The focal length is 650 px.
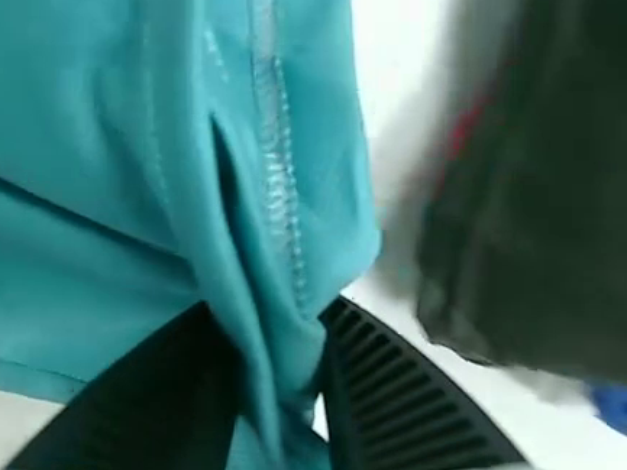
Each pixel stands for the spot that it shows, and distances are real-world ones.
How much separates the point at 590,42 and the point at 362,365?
0.414ft

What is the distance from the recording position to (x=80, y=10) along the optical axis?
0.157 metres

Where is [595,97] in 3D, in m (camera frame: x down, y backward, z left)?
(-0.038, -0.180, -0.079)

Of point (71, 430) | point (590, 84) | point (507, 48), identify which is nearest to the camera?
point (71, 430)

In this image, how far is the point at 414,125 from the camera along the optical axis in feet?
0.758

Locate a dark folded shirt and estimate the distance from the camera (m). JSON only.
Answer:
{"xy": [626, 149], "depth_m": 0.175}

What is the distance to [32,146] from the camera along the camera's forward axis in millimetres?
165

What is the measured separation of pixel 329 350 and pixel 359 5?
0.481 feet

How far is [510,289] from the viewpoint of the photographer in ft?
0.635

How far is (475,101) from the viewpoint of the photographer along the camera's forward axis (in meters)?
0.229

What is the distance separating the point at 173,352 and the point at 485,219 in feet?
0.379

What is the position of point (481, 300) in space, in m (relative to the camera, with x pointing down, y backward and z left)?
(0.020, -0.199, -0.051)

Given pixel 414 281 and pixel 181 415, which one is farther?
pixel 414 281

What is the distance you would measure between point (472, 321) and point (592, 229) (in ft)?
0.148

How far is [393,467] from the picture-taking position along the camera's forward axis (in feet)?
0.283

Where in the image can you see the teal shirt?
(61, 104)

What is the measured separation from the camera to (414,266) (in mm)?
244

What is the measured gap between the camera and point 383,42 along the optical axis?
22.4 centimetres

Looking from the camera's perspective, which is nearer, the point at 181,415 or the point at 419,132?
the point at 181,415
